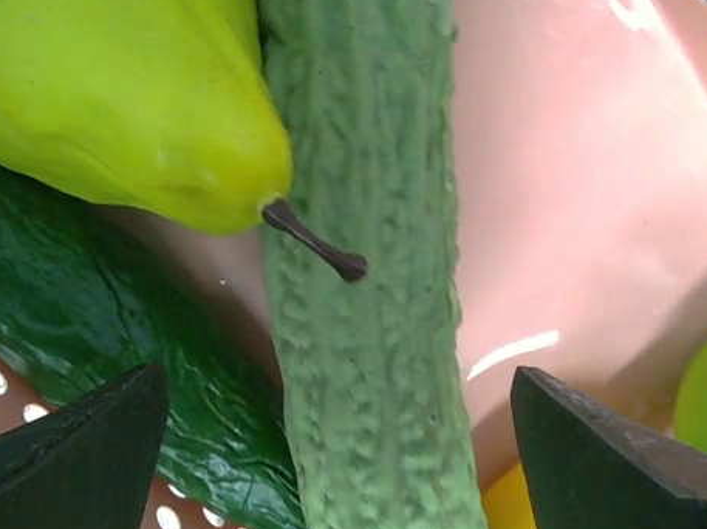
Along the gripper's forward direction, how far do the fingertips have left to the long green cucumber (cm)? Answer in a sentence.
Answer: I'd say 0.9 centimeters.
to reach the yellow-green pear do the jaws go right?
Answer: No
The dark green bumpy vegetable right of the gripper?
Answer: No
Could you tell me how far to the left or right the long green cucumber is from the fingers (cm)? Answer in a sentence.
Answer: It comes to 0.7 centimeters right.
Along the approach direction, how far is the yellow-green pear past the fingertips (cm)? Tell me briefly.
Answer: Approximately 1.6 centimeters.
